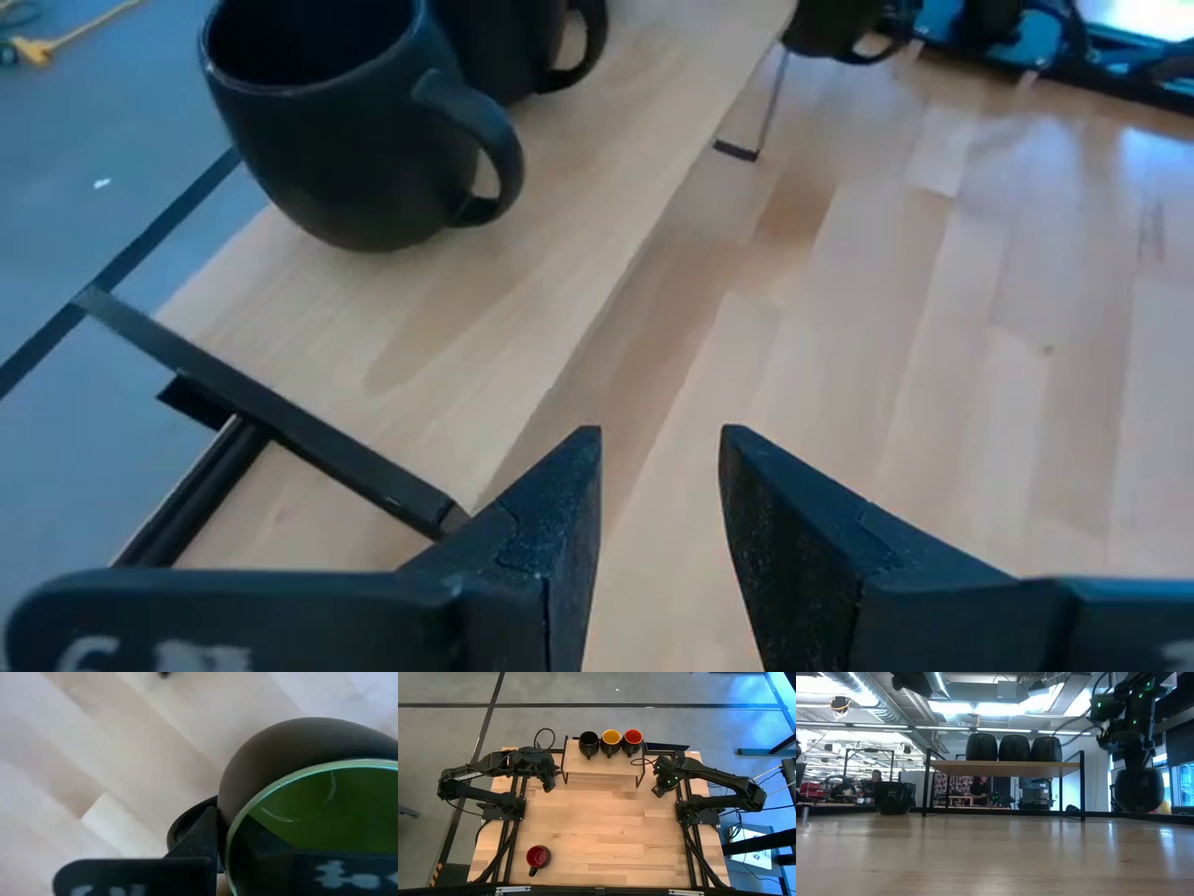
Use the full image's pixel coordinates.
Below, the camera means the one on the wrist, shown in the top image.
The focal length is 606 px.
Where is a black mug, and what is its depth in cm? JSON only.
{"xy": [355, 115], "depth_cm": 21.8}
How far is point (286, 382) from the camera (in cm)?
27.5
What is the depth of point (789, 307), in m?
0.463
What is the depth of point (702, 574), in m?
0.371
